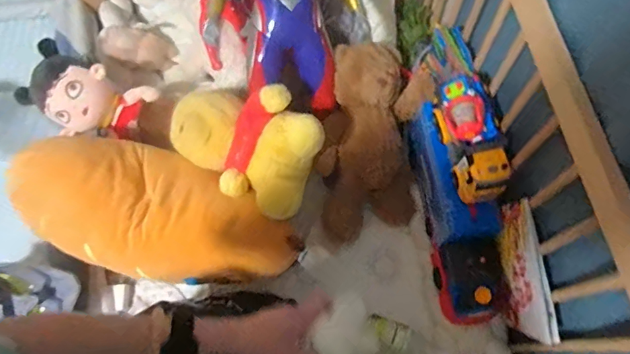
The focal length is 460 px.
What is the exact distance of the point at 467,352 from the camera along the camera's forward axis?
83.8cm

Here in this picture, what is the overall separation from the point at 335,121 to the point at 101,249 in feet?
1.551

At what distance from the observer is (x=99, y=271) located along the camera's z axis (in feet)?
2.921

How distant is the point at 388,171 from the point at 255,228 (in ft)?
0.992

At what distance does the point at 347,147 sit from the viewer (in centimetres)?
89.6

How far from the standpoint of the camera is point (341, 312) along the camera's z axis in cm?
53.1

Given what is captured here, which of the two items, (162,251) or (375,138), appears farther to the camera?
(375,138)

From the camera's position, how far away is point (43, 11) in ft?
3.564

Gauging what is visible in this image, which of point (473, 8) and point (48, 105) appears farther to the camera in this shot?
point (48, 105)

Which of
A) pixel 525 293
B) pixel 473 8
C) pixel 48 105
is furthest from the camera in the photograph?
pixel 48 105

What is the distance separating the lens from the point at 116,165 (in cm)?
80.5

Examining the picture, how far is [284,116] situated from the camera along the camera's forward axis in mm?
802

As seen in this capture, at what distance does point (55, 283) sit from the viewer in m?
0.855

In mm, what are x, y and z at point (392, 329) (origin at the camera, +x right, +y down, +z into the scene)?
(143, 280, 841)

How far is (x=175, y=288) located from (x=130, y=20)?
0.612 meters

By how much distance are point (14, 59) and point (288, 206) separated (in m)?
0.821

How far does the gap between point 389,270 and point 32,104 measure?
778 mm

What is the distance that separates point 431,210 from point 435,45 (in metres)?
0.321

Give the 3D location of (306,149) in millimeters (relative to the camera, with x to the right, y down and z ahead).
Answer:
(-13, -49, 794)

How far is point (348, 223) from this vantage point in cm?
94.1

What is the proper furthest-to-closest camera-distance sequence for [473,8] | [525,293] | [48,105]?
1. [48,105]
2. [473,8]
3. [525,293]

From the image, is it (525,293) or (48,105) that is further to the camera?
(48,105)

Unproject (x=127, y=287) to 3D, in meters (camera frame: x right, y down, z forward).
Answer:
(-0.365, 0.215, 0.913)
